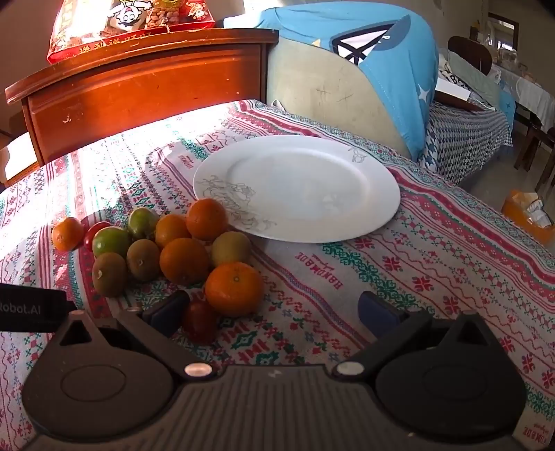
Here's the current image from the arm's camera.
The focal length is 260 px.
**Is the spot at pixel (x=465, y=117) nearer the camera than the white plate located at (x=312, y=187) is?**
no

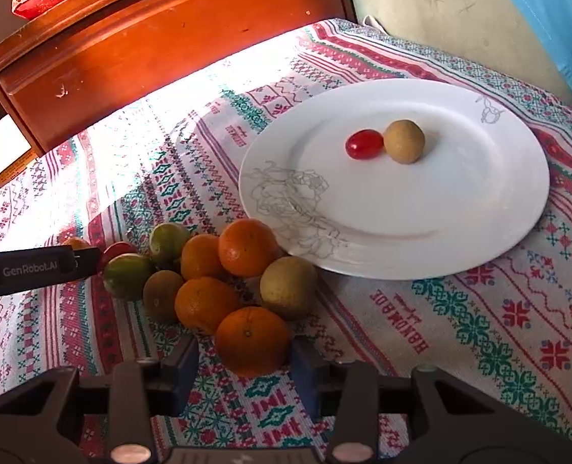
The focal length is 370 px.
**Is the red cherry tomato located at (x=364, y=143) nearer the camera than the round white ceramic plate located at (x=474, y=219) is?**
no

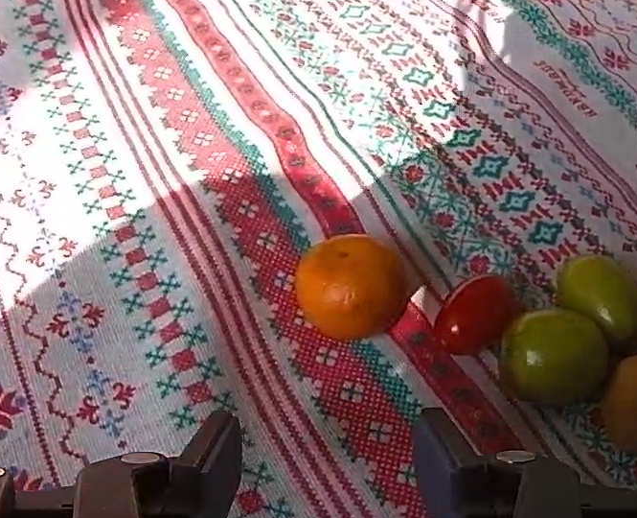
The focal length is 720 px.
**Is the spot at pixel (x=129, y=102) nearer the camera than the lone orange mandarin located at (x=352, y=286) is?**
no

